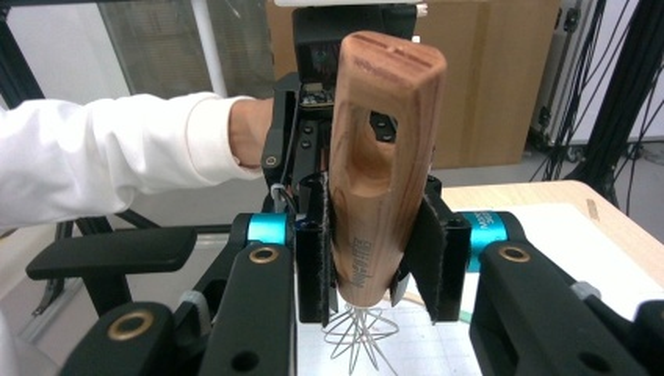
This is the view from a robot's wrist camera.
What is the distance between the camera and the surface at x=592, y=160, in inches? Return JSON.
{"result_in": 48.1}
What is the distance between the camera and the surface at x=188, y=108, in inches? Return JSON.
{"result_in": 11.6}
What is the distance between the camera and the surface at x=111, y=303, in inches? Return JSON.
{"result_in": 21.3}
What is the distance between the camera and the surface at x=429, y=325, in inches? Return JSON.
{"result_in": 15.5}
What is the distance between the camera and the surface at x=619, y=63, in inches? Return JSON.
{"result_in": 43.5}
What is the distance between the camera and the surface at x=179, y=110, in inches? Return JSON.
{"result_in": 11.7}
